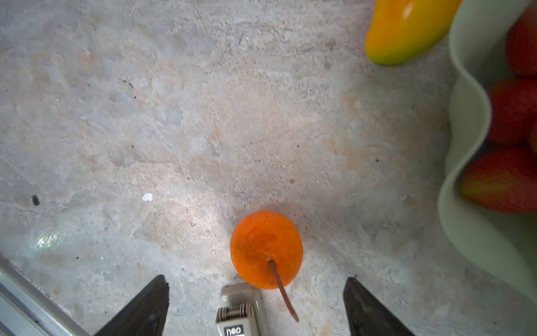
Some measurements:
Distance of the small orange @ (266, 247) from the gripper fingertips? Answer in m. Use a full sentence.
The straight-line distance between the gripper tips and the small orange @ (266, 247) is 0.024 metres.
